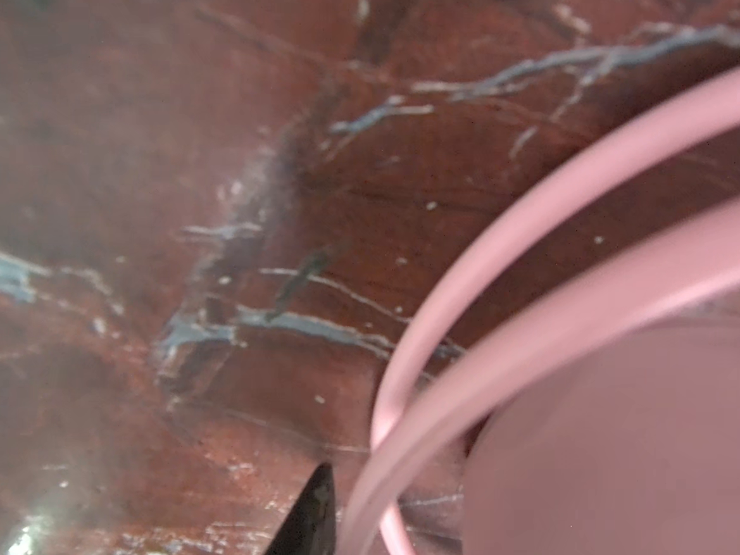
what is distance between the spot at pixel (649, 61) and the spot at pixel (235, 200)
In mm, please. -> 60 mm
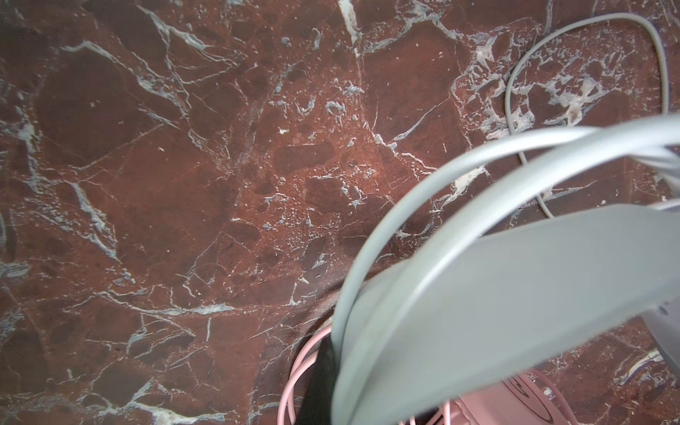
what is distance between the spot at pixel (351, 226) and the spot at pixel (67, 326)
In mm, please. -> 265 mm
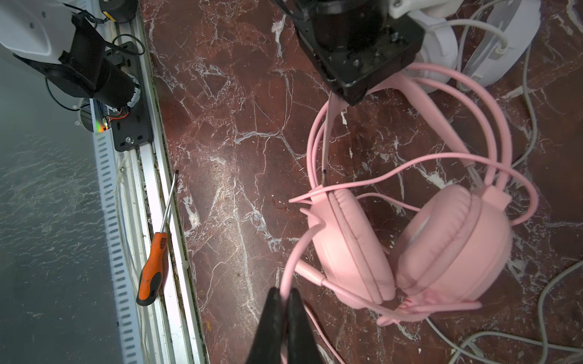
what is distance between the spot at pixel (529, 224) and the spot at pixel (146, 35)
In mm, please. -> 697 mm
